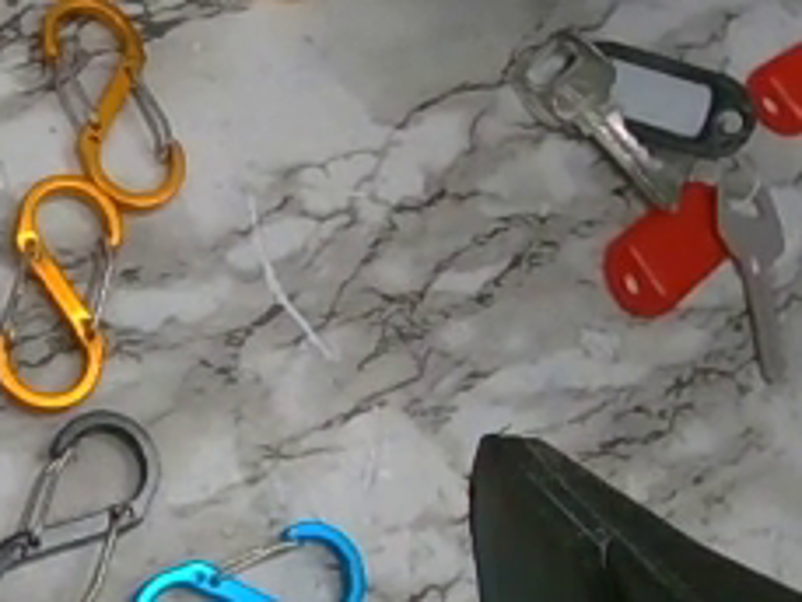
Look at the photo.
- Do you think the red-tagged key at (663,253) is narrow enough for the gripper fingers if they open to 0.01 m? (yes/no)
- No
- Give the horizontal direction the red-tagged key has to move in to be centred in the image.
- Left
